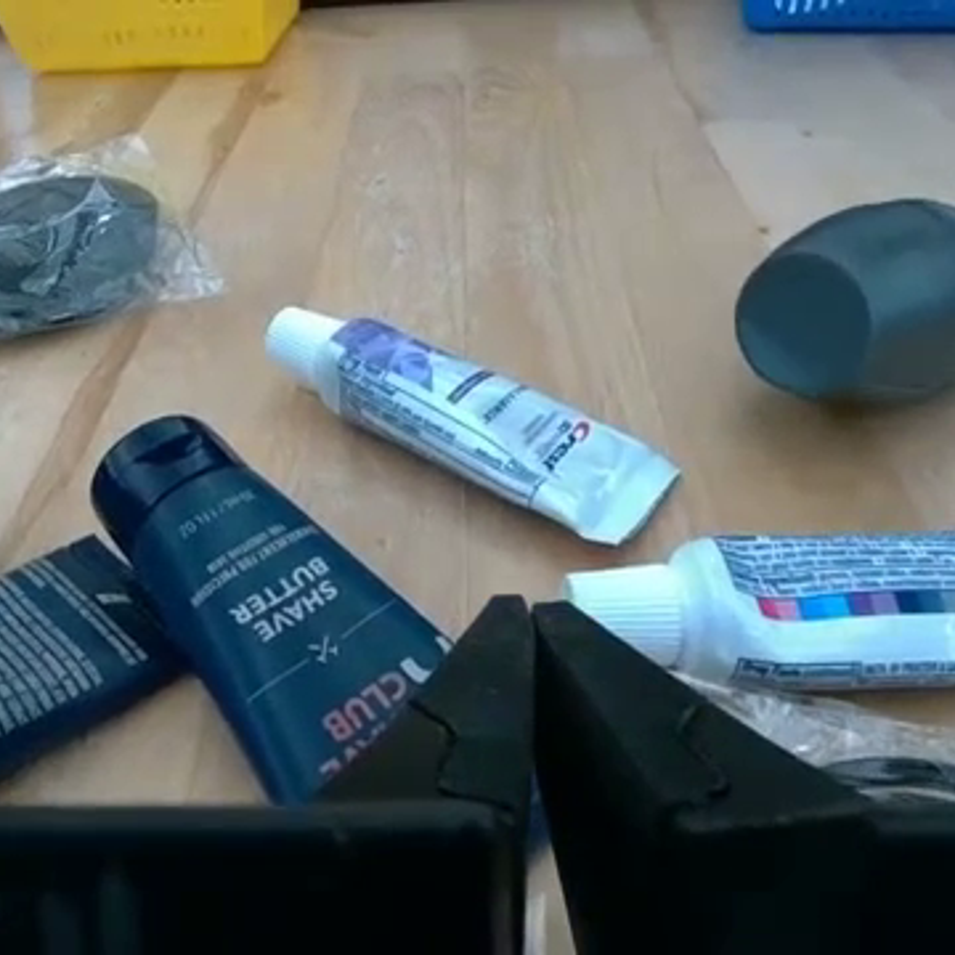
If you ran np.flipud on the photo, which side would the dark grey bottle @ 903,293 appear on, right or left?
right
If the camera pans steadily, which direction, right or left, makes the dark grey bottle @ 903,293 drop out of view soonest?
left
